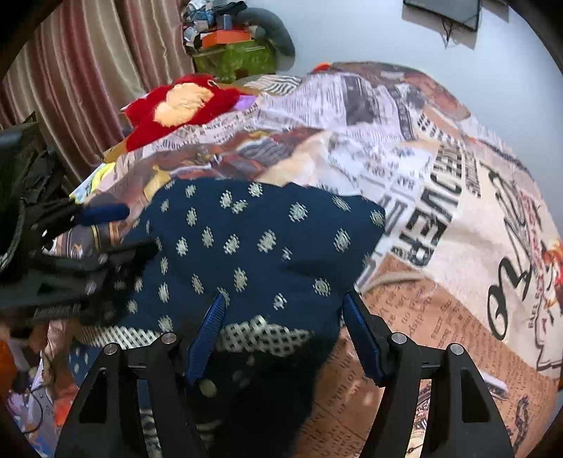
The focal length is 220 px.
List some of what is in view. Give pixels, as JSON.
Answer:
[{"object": "striped curtain", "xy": [88, 63]}]

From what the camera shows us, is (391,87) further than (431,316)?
Yes

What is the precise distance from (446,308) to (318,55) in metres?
1.565

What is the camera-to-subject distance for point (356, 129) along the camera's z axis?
13.45 inches

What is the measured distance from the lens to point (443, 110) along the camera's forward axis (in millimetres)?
331

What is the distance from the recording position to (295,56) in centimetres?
114.7

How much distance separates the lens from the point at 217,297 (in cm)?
10.1

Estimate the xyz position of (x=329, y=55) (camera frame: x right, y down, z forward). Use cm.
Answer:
(30.0, -117.8, 101.8)

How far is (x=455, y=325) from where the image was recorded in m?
0.139

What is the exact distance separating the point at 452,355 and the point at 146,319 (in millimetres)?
171

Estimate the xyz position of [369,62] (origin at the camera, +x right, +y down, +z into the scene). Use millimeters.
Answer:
(242, -488, 424)

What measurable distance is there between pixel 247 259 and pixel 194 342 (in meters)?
0.054

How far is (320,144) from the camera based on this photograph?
26.8 cm

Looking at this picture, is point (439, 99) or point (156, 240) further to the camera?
point (439, 99)

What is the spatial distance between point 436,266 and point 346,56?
1422mm

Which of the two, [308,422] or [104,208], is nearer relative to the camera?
[308,422]

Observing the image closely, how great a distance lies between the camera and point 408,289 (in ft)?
0.565

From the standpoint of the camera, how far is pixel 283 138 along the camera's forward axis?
294mm
